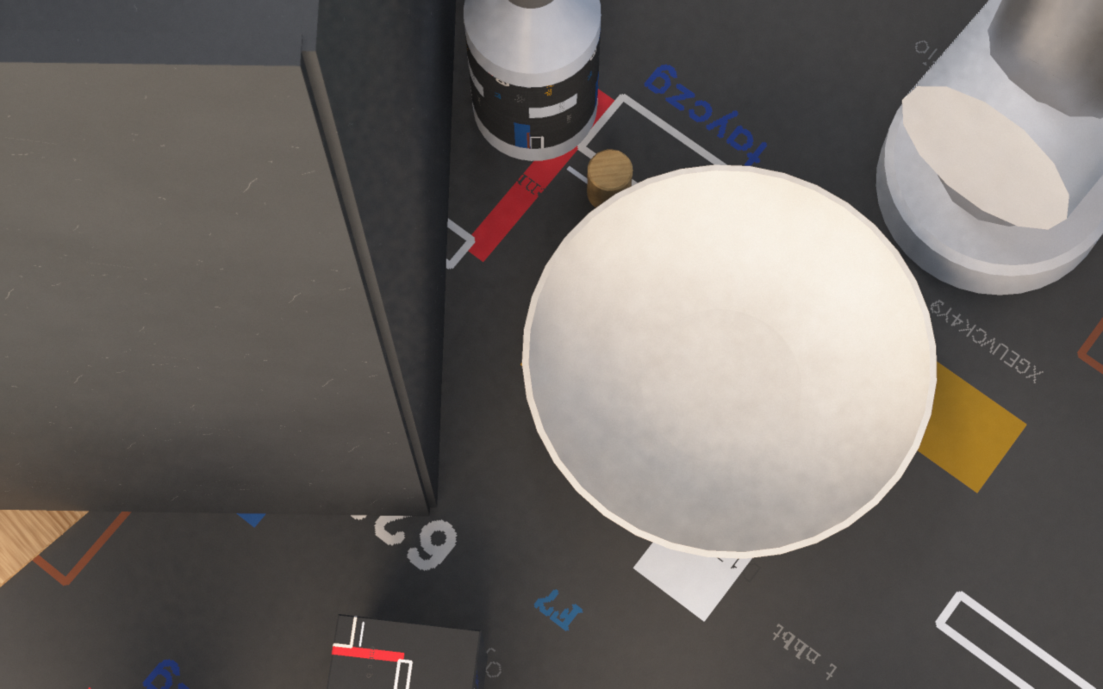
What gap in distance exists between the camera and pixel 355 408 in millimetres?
750

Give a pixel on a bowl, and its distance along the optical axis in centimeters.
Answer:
(729, 362), 94.5 centimeters

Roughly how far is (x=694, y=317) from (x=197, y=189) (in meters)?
0.444

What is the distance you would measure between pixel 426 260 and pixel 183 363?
0.162m

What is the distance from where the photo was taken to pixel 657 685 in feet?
2.951

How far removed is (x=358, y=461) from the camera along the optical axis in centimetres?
82.7

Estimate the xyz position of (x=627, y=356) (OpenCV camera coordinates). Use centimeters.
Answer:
(3.8, 0.6, 94.6)

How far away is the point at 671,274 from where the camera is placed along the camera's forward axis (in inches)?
37.57

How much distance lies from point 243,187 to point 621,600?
424 millimetres

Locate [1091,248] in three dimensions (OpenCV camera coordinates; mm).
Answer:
(267, -48, 949)

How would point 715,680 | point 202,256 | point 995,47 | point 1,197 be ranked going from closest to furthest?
point 1,197 → point 202,256 → point 995,47 → point 715,680

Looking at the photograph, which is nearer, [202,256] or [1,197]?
[1,197]

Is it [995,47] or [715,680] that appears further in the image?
[715,680]

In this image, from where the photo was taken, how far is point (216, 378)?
71.6 centimetres

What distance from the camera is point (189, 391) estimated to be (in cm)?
73.2

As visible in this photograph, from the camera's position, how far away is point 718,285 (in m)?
0.957

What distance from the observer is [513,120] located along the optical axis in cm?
94.2

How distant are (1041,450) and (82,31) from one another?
23.47 inches
